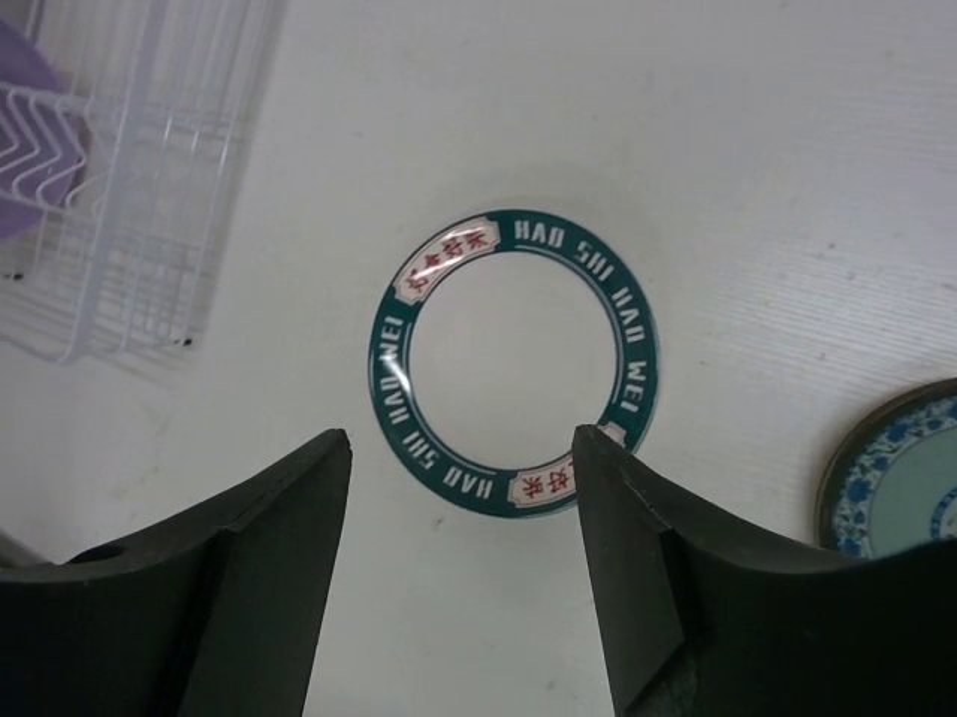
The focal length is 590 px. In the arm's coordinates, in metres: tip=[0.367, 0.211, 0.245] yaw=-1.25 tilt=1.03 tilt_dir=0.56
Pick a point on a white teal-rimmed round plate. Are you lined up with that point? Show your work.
White teal-rimmed round plate: at (888, 486)
Where the gripper would land if lowered vertically: (610, 430)
Gap right in the picture ≈ 0.136 m
Gap up in the picture ≈ -0.027 m
Picture right, in the arm's axes = (cos(yaw), sin(yaw)) = (cos(-1.25), sin(-1.25)) = (0.315, -0.949)
Picture up, in the arm's axes = (-sin(yaw), cos(yaw)) = (0.949, 0.315)
Move = gap right × picture right + gap up × picture up = 0.136 × (0.315, -0.949) + (-0.027) × (0.949, 0.315) = (0.017, -0.138) m
Target = tip + move = (0.367, 0.211) + (0.017, -0.138) = (0.384, 0.073) m
Distance to move = √(0.017² + (-0.138)²) = 0.139 m
Lined up (within 0.02 m)? 0.139 ≥ 0.02, so no
